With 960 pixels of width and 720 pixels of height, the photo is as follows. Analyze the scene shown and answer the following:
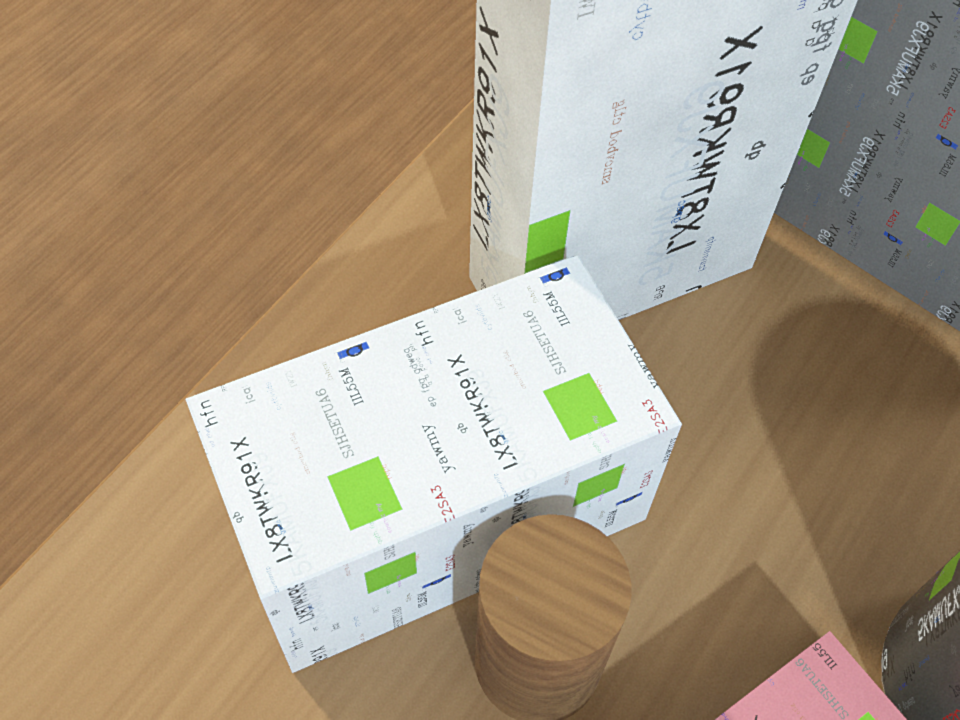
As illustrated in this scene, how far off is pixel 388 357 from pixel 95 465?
853mm

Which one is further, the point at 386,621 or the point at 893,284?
the point at 893,284

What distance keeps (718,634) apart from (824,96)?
186 millimetres

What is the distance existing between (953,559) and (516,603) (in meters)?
0.129

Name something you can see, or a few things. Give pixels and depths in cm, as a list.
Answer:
- cylinder (548,616): 29.8 cm

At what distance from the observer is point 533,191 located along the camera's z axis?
333 mm

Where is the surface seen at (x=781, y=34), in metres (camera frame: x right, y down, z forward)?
(0.085, -0.092, 0.323)

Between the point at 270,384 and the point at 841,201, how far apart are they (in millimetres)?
226

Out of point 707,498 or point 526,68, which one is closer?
point 526,68

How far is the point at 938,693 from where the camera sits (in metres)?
0.318

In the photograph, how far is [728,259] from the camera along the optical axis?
1.393ft

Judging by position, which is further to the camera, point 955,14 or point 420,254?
point 420,254

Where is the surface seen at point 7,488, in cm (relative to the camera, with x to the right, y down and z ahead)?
(-45.1, 12.3, 109.3)

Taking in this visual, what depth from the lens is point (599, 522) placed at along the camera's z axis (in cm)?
36.7

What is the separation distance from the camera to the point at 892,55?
36.5 centimetres

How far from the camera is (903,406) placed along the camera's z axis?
411 millimetres

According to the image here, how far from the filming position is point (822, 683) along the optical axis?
0.324 m

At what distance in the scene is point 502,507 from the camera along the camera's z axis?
1.043 feet
